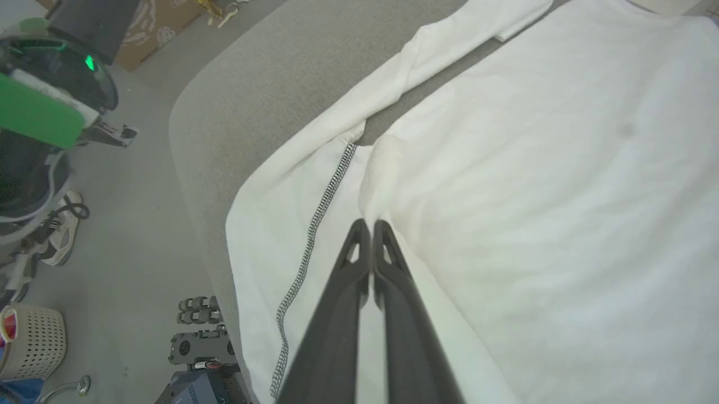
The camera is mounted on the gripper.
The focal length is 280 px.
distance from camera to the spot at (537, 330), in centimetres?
15.5

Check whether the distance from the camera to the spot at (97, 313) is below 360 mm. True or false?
false

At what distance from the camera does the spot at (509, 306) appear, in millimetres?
163

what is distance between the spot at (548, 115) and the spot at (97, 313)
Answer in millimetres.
1326

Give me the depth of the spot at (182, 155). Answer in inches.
12.8

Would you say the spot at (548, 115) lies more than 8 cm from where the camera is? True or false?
true

